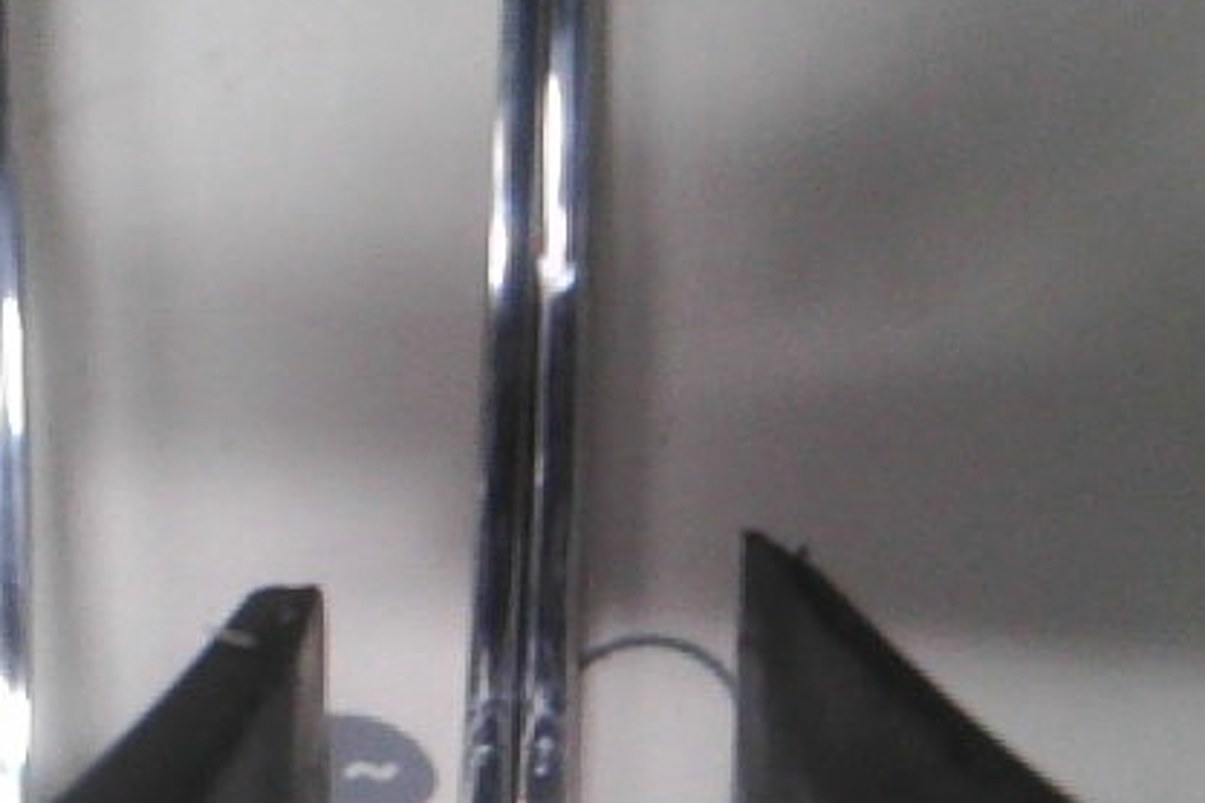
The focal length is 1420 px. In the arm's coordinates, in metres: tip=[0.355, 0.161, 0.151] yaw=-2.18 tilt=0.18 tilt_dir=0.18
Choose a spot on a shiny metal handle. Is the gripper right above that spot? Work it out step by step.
Shiny metal handle: pixel (524, 674)
Going straight down, the gripper lands at: (584, 523)
Gap right in the picture ≈ -0.007 m
Gap up in the picture ≈ -0.017 m
Picture right, in the arm's axes = (cos(yaw), sin(yaw)) = (cos(-2.18), sin(-2.18)) = (-0.572, -0.820)
Picture up, in the arm's axes = (-sin(yaw), cos(yaw)) = (0.820, -0.572)
Move = gap right × picture right + gap up × picture up = -0.007 × (-0.572, -0.820) + (-0.017) × (0.820, -0.572) = (-0.010, 0.015) m
New position = tip + move = (0.355, 0.161) + (-0.010, 0.015) = (0.345, 0.176) m
Length of the move = √((-0.010)² + 0.015²) = 0.018 m
Lined up (within 0.02 m)? 0.018 < 0.02, so yes
